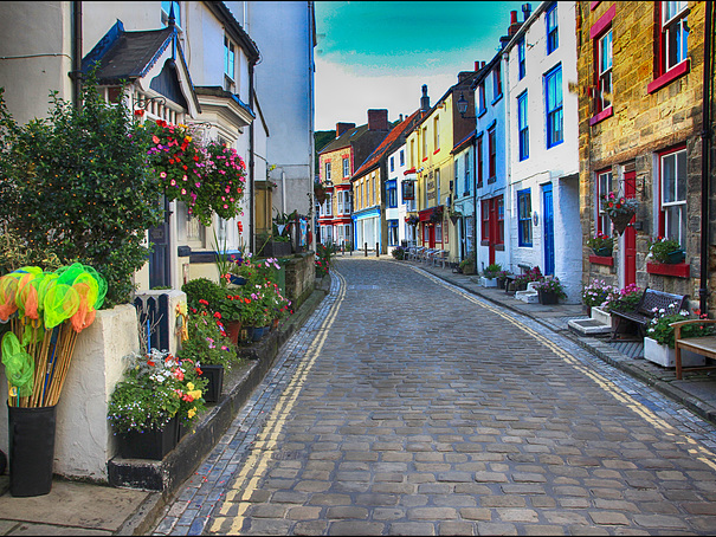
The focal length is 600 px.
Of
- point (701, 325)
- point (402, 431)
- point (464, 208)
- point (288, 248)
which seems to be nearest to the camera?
point (402, 431)

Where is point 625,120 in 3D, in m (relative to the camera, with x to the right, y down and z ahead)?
(4.92, -2.73, 11.09)

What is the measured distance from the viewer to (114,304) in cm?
460

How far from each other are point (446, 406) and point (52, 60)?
5.65 metres

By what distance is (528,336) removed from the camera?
426 inches

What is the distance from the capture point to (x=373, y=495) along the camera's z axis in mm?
4336

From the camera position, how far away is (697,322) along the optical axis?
23.7 feet

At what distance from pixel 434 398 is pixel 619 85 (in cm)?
778

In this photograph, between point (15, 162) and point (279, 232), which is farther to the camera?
point (279, 232)

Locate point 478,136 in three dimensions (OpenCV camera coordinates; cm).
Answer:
(480, -524, 2397)

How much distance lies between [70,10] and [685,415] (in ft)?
25.6

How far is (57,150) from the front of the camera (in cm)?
449

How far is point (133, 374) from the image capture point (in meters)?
4.52

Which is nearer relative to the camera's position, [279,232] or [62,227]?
[62,227]

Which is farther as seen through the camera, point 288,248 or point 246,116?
point 288,248

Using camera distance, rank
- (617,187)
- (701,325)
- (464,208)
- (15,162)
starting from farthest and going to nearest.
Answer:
(464,208) → (617,187) → (701,325) → (15,162)

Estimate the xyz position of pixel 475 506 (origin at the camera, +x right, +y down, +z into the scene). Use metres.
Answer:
(0.81, 1.64, 4.15)

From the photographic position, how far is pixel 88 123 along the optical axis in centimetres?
465

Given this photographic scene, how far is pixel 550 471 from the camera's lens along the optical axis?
4.74m

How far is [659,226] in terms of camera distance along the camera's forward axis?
9868 millimetres

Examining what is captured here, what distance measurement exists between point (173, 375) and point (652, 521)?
11.5 feet

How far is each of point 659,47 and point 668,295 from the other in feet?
13.3

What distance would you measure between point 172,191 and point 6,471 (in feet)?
10.2
